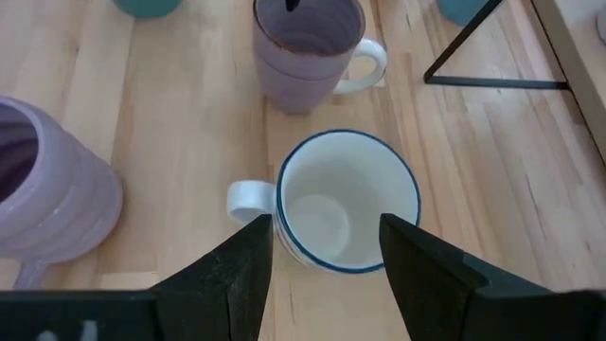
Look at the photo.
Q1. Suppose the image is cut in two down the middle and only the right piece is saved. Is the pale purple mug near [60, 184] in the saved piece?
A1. No.

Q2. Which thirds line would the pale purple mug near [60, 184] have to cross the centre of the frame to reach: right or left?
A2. Right.

